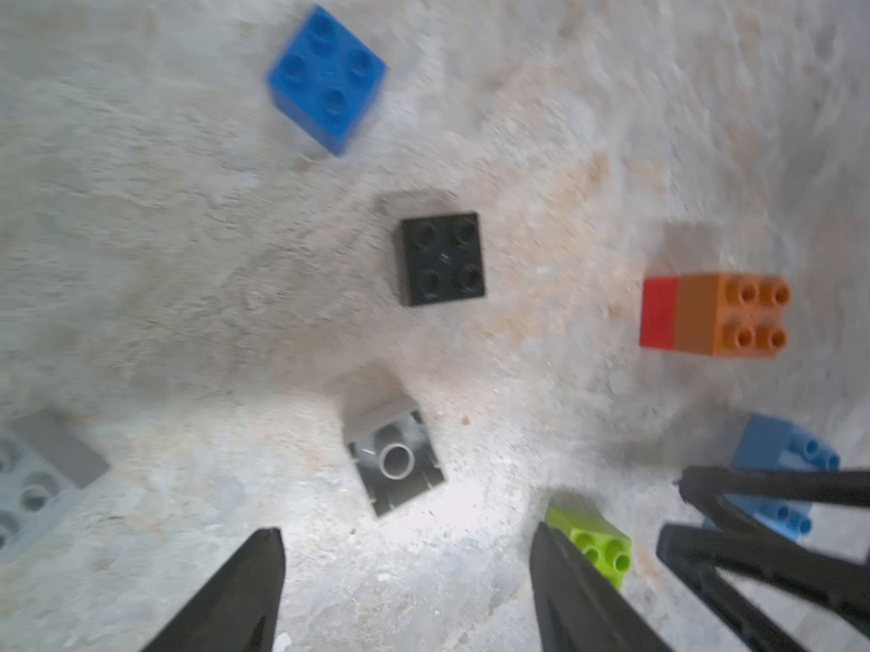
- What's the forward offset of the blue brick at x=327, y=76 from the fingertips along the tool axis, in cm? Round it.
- 9 centimetres
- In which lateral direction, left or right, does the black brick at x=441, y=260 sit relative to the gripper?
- right
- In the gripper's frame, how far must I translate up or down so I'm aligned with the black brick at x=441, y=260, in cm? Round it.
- up by 4 centimetres
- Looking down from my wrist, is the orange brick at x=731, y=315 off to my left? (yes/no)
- no
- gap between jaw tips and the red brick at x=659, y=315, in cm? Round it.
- 15 centimetres
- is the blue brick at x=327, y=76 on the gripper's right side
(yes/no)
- no
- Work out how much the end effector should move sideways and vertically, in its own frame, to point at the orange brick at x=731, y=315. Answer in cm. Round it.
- right by 12 centimetres, up by 2 centimetres
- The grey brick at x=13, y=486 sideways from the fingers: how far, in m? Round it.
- left by 0.12 metres
